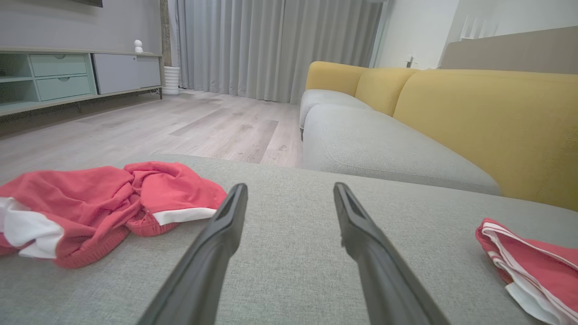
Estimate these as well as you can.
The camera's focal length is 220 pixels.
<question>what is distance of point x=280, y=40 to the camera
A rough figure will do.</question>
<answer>3246 millimeters</answer>
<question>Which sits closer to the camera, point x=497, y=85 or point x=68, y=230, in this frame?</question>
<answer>Point x=68, y=230</answer>
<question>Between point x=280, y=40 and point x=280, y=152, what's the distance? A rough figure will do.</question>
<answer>2501 millimeters</answer>
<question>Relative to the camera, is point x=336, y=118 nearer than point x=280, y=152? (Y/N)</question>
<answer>Y</answer>
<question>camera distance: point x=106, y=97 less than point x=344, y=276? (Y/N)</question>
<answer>N</answer>
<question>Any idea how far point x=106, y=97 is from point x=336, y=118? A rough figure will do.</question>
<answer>2440 millimeters</answer>
